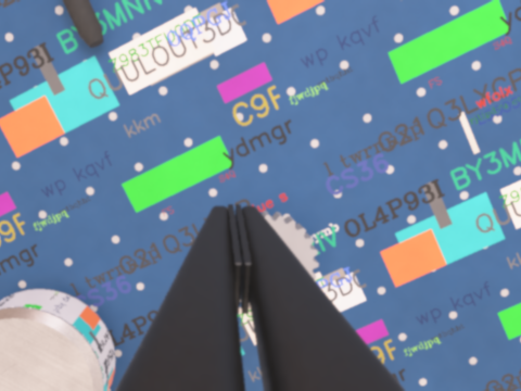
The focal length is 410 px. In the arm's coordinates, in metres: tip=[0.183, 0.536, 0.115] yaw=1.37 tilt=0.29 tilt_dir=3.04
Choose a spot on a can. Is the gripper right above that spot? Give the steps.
Can: at (33, 347)
Going straight down, the gripper lands at: (226, 190)
Error right in the image ≈ -0.099 m
Error up in the image ≈ -0.077 m
Image right, in the arm's axes = (cos(yaw), sin(yaw)) = (cos(1.37), sin(1.37)) = (0.199, 0.980)
Image up, in the arm's axes = (-sin(yaw), cos(yaw)) = (-0.980, 0.199)
Move = error right × image right + error up × image up = -0.099 × (0.199, 0.980) + (-0.077) × (-0.980, 0.199) = (0.056, -0.112) m
Goal = tip + move = (0.183, 0.536) + (0.056, -0.112) = (0.239, 0.424) m
Length of the move = √(0.056² + (-0.112)²) = 0.125 m
Lined up (within 0.02 m)? 0.125 ≥ 0.02, so no
